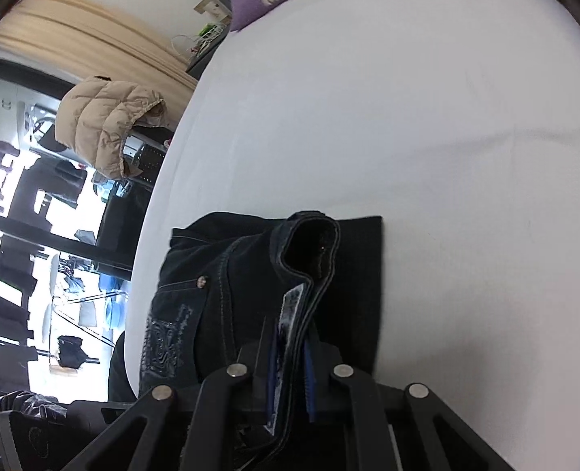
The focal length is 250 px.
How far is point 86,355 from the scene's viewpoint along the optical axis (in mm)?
1649

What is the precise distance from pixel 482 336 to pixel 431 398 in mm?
79

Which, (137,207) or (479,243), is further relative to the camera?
(137,207)

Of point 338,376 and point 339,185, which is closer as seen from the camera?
point 338,376

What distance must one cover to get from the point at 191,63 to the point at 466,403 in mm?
2161

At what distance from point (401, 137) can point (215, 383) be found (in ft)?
0.68

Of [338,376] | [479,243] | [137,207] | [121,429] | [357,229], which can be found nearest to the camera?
[121,429]

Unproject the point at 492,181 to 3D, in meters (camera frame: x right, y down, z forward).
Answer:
(0.136, -0.040, 0.123)

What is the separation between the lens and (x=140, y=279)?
16.86 inches

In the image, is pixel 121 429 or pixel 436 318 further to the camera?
pixel 436 318

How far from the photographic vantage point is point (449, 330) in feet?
0.38

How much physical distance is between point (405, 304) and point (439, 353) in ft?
0.13

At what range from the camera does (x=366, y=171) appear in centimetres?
19.1

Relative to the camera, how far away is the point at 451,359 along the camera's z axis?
10.6 centimetres

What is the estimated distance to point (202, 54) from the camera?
134.2 centimetres

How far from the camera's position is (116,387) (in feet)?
1.19

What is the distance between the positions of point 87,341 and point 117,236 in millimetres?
1496

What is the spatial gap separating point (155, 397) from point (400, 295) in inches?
5.50

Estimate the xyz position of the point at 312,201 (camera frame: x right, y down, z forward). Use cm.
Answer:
(1.9, -3.0, 21.6)

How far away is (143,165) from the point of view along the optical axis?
137.5cm

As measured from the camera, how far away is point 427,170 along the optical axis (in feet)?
0.52

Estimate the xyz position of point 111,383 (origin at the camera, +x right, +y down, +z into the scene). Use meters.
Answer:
(-0.405, 0.323, 0.375)

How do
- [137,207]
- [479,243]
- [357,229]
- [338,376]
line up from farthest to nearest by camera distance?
[137,207] > [357,229] > [479,243] > [338,376]
